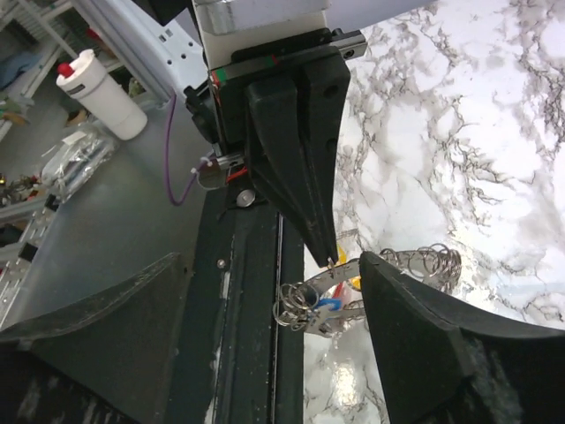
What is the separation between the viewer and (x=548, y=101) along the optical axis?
0.396m

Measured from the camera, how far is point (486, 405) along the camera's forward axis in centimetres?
5.8

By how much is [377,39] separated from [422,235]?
1.285ft

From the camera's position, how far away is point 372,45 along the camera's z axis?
58.8cm

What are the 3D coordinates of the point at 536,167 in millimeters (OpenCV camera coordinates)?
(265, -49, 361)

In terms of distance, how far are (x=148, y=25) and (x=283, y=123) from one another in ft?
1.078

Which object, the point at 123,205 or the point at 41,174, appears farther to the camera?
the point at 41,174

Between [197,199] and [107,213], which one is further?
[107,213]

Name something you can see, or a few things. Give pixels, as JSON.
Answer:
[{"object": "keyring", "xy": [399, 264]}]

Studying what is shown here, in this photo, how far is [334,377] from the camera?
33.0 cm

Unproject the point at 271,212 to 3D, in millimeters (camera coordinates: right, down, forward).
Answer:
(-18, -2, 474)

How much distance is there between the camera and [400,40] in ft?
1.857

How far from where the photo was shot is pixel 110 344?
8.3 centimetres

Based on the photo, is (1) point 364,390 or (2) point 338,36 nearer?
(2) point 338,36

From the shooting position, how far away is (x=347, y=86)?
0.163 m

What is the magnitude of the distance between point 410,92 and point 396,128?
0.070 meters

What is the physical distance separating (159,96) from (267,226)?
1.638 ft

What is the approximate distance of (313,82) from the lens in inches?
6.13
